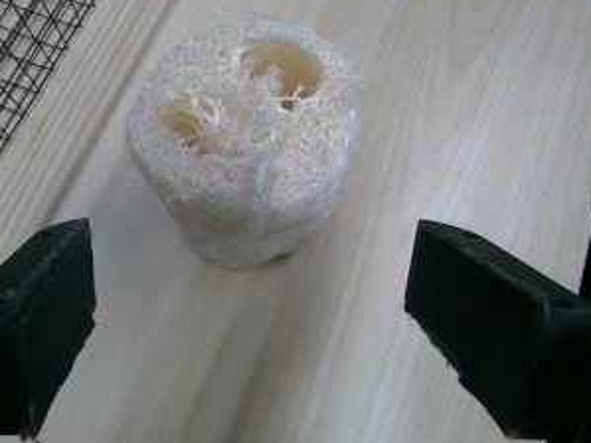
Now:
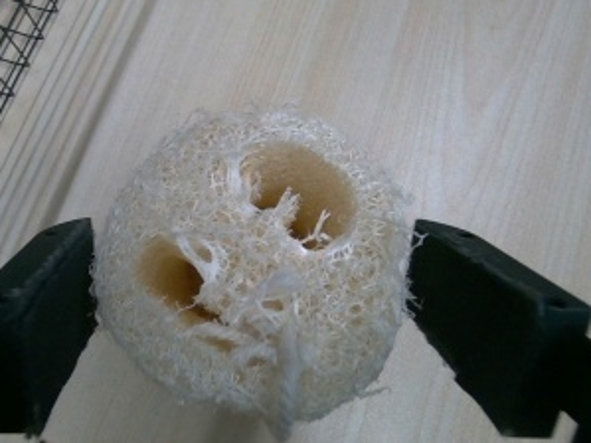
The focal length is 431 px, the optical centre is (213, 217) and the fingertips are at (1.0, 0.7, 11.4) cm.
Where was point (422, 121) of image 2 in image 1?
[409, 80]
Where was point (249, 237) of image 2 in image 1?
[242, 95]
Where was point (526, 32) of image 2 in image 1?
[506, 11]
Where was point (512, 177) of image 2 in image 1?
[489, 125]
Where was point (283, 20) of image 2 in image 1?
out of view
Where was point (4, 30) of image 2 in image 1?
[51, 19]
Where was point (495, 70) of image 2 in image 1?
[477, 40]
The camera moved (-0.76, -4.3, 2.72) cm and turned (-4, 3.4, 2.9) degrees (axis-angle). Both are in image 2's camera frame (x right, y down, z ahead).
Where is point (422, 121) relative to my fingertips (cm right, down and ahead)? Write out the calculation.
In image 1: (409, 80)
Lens distortion: small
With the camera's turn undone = (409, 80) rotated by (4, -3.4, -2.9) degrees = (376, 41)
Shift in y = 41 - 121 = -80 px
Pixels from centre = 41 - 217 = -176 px
Depth = (focal length * move down - pixels from centre * move ahead) / shift = (431 * (-4.3) - (-176) * 2.72) / (-80) = (-1853.3 - (-478.72)) / (-80) = -1374.58 / (-80) = 17.2 cm
Right of the camera = (x - centre x) * depth / focal length = (422 - 213) * 17.2 / 431 = 8.3 cm
Down from the camera = (y - centre y) * depth / focal length = (121 - 217) * 17.2 / 431 = -3.8 cm
Offset = (right, down, depth) - fingertips = (8.3, -3.8, 17.2) - (1.0, 0.7, 11.4) = (7.3, -4.5, 5.8) cm
If I closed now, would that point be between the fingertips? no
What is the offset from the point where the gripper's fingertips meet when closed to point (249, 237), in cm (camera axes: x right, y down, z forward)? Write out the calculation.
In image 1: (242, 95)
Lens distortion: small
With the camera's turn undone = (242, 95) rotated by (4, -3.4, -2.9) degrees = (210, 61)
Shift in y = 61 - 237 = -176 px
Pixels from centre = 61 - 217 = -156 px
Depth = (focal length * move down - pixels from centre * move ahead) / shift = (431 * (-4.3) - (-156) * 2.72) / (-176) = (-1853.3 - (-424.32)) / (-176) = -1428.98 / (-176) = 8.1 cm
Right of the camera = (x - centre x) * depth / focal length = (249 - 213) * 8.1 / 431 = 0.7 cm
Down from the camera = (y - centre y) * depth / focal length = (237 - 217) * 8.1 / 431 = 0.4 cm
Offset = (right, down, depth) - fingertips = (0.7, 0.4, 8.1) - (1.0, 0.7, 11.4) = (-0.3, -0.3, -3.3) cm
If I closed now, would that point be between the fingertips? maybe
